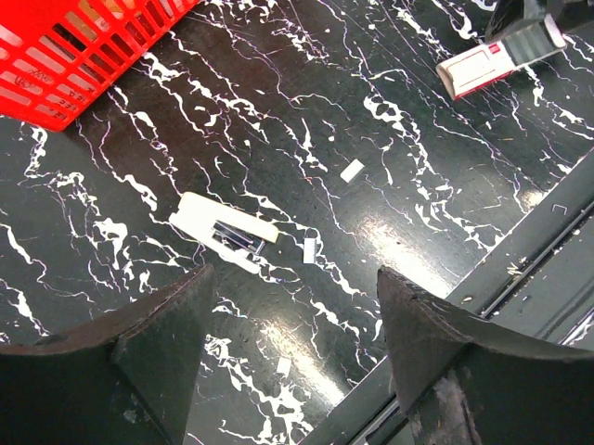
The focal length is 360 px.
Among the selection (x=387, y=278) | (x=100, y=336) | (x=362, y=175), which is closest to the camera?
(x=100, y=336)

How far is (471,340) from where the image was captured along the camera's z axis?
0.237ft

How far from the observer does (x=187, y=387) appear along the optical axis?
0.116m

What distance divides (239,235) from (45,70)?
23.2 centimetres

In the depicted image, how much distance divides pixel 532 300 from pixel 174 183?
384 mm

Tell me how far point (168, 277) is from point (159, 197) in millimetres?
88

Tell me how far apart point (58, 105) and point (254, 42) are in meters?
0.217

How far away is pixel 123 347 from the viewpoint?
0.240 feet

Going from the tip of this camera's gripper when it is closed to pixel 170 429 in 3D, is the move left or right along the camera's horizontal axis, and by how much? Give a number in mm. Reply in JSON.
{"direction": "left", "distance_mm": 34}

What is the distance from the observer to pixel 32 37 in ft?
0.968

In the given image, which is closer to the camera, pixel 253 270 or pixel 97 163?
pixel 253 270

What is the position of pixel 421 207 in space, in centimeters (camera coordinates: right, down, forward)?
(12.6, -1.9, 36.9)

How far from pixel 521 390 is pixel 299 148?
1.149ft

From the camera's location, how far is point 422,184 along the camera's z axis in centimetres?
37.2

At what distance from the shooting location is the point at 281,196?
38.1 centimetres

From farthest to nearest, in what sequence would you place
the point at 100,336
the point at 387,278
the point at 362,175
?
the point at 362,175, the point at 387,278, the point at 100,336

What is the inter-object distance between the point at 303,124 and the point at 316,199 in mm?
84

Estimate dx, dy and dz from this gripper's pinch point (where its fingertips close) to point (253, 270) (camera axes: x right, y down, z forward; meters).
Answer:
(-0.041, 0.024, 0.202)

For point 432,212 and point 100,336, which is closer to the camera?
point 100,336

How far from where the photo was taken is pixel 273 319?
36.6 cm

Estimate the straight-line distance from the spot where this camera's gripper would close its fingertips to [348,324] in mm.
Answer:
231

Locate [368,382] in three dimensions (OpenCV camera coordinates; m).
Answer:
(0.069, 0.154, 0.354)

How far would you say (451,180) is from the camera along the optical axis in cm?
37.0

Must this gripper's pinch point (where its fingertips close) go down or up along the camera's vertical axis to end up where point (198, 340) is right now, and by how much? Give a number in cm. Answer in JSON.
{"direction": "down", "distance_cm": 2.1}

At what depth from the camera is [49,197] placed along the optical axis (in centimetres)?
40.0

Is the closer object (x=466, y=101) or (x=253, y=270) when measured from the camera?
(x=253, y=270)

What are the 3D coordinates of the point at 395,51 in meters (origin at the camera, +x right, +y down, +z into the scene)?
(0.106, -0.190, 0.392)
